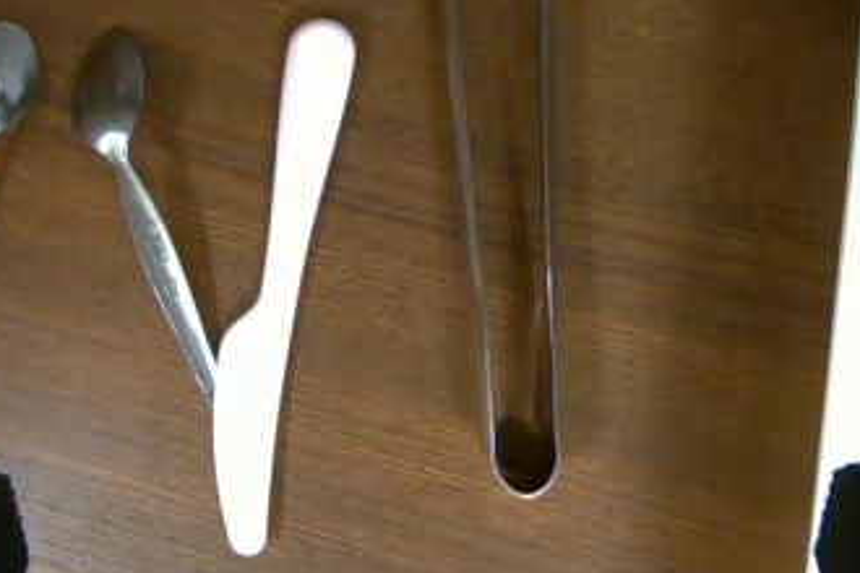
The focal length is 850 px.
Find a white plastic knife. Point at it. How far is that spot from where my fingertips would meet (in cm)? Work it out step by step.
Where the fingertips would meet: pixel (418, 515), depth ≈ 9.5 cm
White plastic knife: pixel (254, 347), depth ≈ 27.7 cm
Ahead = object depth - fingertip depth = 27.7 - 9.5 = 18.2 cm
Right of the fingertips ≈ -5.6 cm
Down from the fingertips ≈ 0.9 cm
Distance = sqrt(ahead^2 + right^2 + down^2) = sqrt(18.2^2 + (-5.6)^2 + 0.9^2) = 19.1 cm
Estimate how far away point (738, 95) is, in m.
0.271
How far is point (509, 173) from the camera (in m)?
0.275
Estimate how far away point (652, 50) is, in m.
0.273
